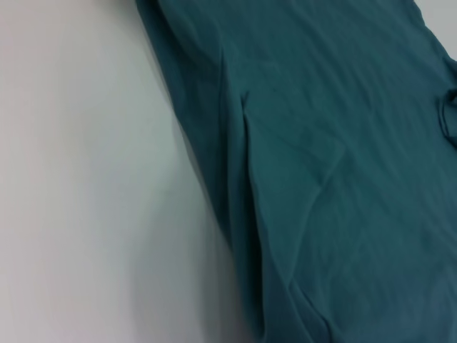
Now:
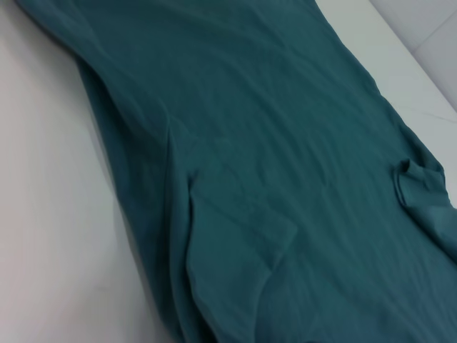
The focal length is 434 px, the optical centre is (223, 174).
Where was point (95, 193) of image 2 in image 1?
[155, 109]
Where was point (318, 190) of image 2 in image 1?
[364, 116]
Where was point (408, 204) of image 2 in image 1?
[450, 134]
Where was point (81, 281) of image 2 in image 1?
[149, 186]
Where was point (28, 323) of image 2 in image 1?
[107, 218]
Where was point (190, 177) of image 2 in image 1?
[242, 97]
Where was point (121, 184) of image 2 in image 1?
[178, 101]
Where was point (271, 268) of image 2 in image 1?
[321, 185]
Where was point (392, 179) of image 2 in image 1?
[437, 109]
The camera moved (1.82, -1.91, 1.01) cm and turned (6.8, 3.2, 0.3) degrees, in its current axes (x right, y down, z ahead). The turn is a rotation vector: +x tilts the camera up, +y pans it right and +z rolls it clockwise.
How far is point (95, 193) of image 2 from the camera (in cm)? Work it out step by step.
Same point in image 1: (155, 109)
Lens distortion: small
Corrected for the turn = (155, 109) rotated by (-6.8, -3.2, -0.3) degrees = (131, 161)
Disparity in x = 131 − 95 = 36 px
Pixels from centre = 131 − 223 = -92 px
Depth = (focal length × move right − pixels from centre × move ahead) / disparity = (434 × 1.82 − (-92) × 1.01) / 36 = (789.88 − (-92.92)) / 36 = 882.8 / 36 = 24.5 cm
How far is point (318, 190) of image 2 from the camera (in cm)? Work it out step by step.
Same point in image 1: (364, 116)
Lens distortion: small
Corrected for the turn = (364, 116) rotated by (-6.8, -3.2, -0.3) degrees = (336, 168)
Disparity in y = 168 − 190 = -22 px
Pixels from centre = 168 − 174 = -6 px
Depth = (focal length × move down − pixels from centre × move ahead) / disparity = (434 × (-1.91) − (-6) × 1.01) / (-22) = (-828.94 − (-6.06)) / (-22) = -822.88 / (-22) = 37.4 cm
